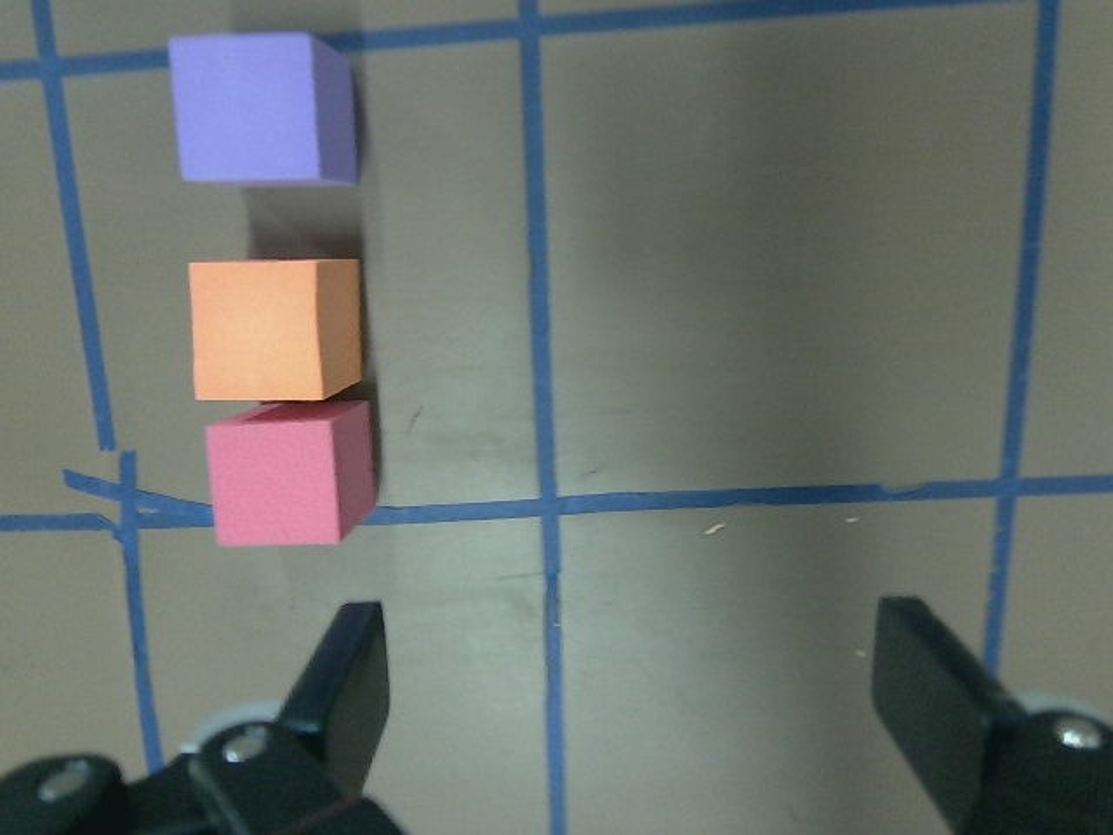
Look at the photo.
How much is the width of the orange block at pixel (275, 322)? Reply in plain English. 78 millimeters, roughly.
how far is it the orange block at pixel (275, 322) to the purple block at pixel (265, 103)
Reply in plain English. About 93 millimeters.
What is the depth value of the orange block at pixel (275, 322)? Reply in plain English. About 364 millimeters from the camera.
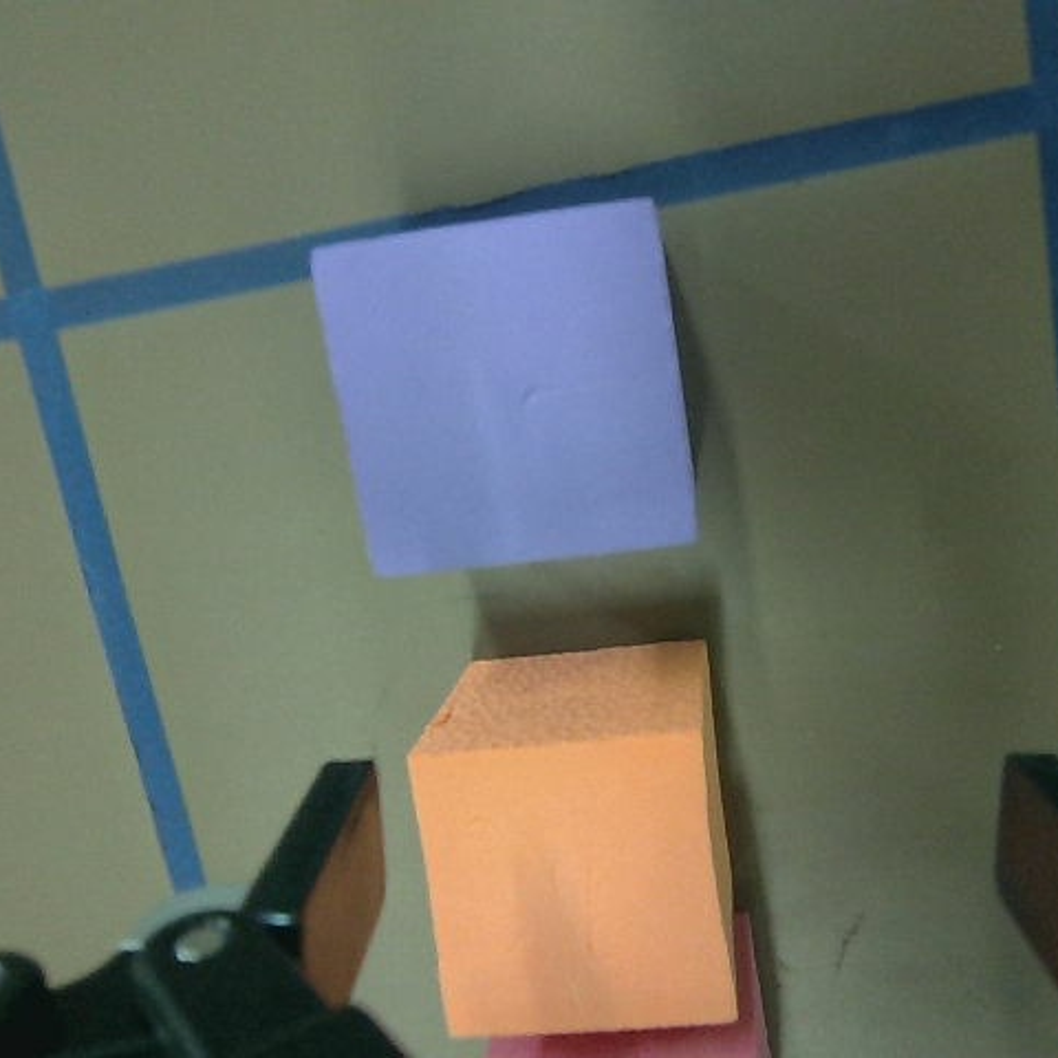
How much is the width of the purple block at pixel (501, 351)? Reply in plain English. 60 millimeters, roughly.
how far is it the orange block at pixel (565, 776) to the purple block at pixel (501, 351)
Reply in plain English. About 82 millimeters.
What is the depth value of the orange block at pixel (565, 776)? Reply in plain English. About 199 millimeters from the camera.
